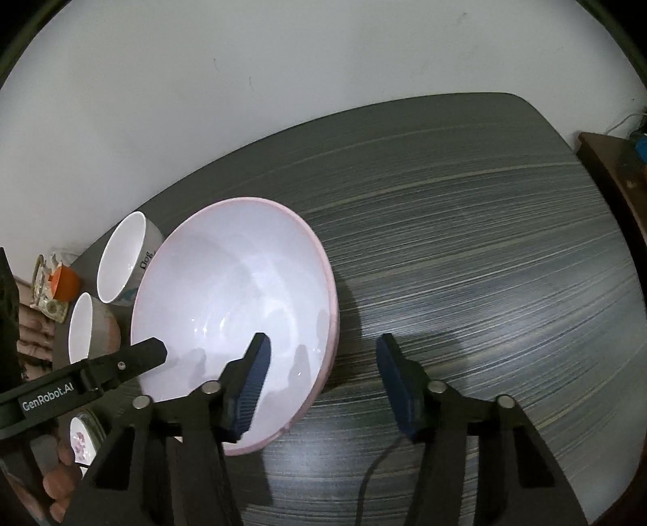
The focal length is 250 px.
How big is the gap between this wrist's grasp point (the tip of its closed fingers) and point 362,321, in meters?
0.052

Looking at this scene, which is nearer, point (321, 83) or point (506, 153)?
point (506, 153)

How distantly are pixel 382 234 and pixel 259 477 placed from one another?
224 mm

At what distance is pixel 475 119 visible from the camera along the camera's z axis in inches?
8.69

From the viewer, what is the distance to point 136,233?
253 millimetres

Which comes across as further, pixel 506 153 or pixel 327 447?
pixel 506 153

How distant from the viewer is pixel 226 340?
0.186 metres

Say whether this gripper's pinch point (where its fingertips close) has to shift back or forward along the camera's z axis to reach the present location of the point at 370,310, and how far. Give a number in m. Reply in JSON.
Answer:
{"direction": "forward", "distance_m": 0.046}

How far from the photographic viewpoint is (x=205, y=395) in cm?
7.0

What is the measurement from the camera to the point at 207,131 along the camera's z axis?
277mm

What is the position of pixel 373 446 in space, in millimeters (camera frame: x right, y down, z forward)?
(34, 120, 142)

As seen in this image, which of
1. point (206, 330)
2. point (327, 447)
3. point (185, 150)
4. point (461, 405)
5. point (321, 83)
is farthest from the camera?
point (185, 150)

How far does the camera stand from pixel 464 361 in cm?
14.6

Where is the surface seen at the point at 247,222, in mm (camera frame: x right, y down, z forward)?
(-50, -34, 157)

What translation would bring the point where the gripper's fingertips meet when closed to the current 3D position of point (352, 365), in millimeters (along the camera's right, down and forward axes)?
(19, 27, 36)

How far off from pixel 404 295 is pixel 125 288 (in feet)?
0.843

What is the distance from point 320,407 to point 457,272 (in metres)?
0.142

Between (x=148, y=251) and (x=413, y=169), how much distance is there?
272 mm

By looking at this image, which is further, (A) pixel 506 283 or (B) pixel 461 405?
(A) pixel 506 283

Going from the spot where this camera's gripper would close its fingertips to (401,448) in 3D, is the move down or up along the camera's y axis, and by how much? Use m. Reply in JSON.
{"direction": "down", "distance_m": 0.085}

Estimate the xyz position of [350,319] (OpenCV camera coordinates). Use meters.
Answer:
(0.019, 0.033, 0.177)

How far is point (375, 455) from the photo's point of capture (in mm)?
139

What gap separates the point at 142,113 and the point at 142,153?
0.070 meters

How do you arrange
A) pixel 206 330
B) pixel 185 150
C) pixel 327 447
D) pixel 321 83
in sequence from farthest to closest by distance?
1. pixel 185 150
2. pixel 321 83
3. pixel 206 330
4. pixel 327 447

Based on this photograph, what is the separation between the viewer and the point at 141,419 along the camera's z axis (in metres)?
0.053

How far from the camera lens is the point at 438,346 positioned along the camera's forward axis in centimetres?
15.5

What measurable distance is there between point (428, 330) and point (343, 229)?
104 millimetres
